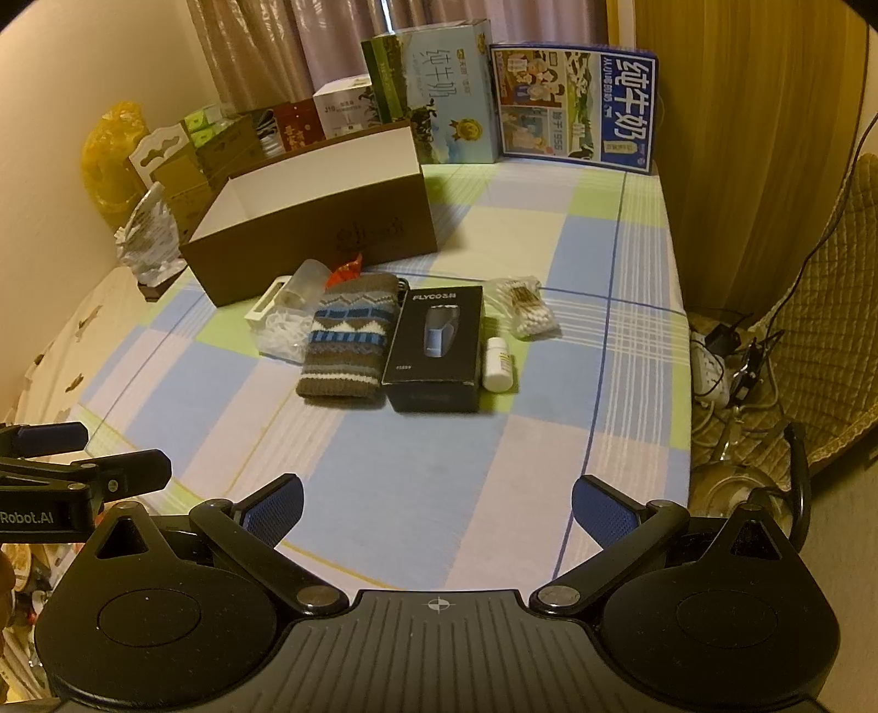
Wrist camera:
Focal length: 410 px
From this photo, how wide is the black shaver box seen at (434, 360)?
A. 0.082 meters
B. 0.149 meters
A
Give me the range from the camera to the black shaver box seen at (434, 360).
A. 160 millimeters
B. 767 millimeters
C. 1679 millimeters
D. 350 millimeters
D
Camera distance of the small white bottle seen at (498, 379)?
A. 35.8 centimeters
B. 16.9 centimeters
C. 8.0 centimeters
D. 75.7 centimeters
A
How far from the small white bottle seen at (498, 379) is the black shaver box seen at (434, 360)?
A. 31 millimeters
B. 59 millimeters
B
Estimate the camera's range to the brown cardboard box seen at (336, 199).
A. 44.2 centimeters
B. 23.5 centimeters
A
